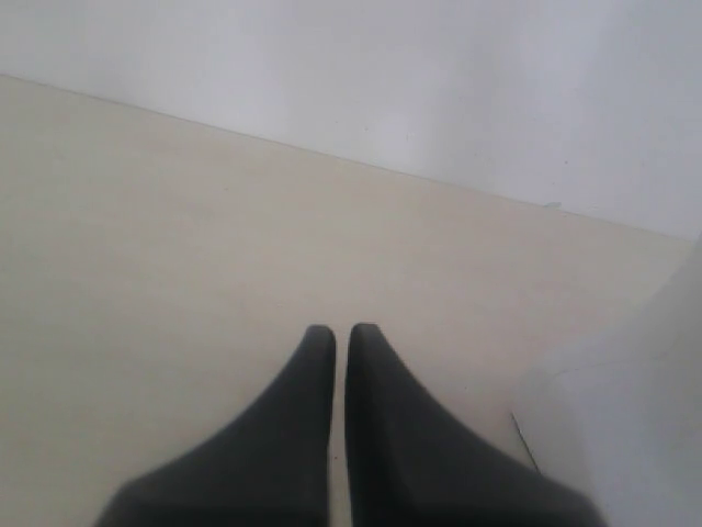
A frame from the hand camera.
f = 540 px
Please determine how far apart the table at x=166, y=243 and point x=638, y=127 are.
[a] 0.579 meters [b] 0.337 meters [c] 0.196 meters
[a] 0.579 meters
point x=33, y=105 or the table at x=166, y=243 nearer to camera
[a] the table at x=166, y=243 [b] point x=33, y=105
[a] the table at x=166, y=243
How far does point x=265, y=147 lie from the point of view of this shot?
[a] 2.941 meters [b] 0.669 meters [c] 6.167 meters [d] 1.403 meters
[b] 0.669 meters
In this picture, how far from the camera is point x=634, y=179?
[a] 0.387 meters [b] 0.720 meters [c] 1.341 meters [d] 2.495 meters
[b] 0.720 meters
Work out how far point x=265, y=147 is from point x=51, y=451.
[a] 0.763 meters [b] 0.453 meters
[b] 0.453 meters
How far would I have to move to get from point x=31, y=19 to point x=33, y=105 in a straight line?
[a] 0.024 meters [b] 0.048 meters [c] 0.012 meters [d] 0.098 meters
[d] 0.098 meters
